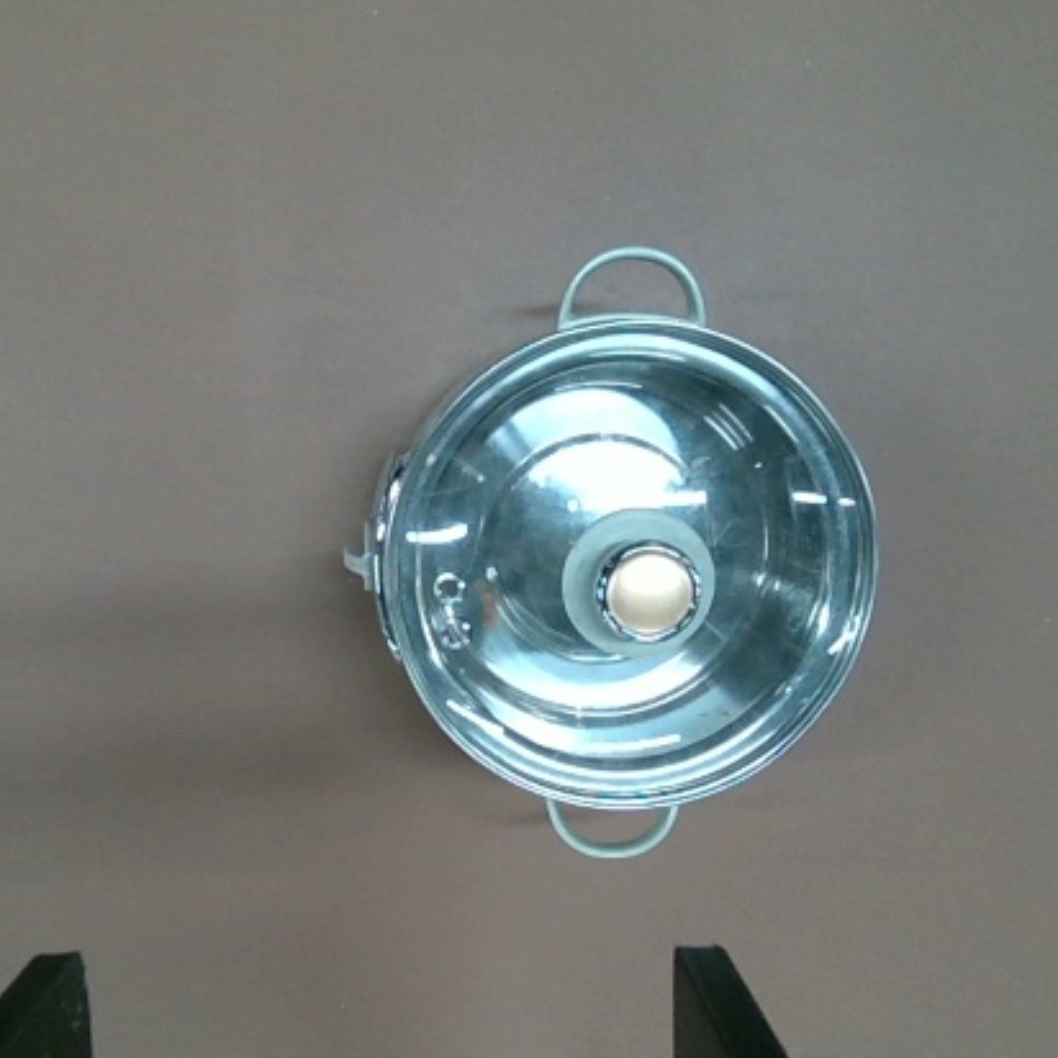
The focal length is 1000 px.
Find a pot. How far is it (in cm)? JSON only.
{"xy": [615, 561], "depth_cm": 43.9}
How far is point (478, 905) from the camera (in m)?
0.660
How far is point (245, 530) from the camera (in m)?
0.616
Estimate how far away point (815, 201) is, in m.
0.581
